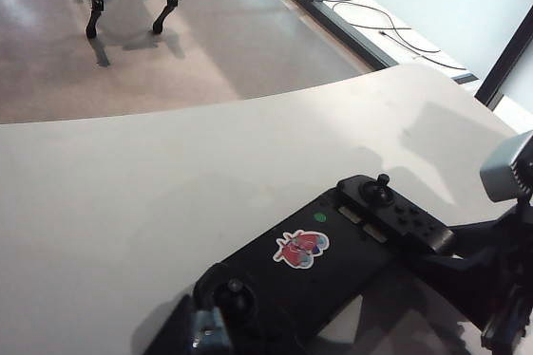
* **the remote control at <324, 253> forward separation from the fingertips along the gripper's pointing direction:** 8 in.
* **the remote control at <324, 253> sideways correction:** Right by 3 in.
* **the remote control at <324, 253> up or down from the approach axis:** Down.
